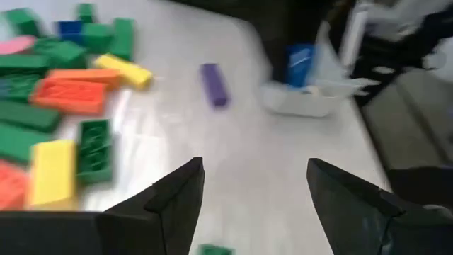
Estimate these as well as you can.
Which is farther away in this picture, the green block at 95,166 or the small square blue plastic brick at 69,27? The small square blue plastic brick, by depth.
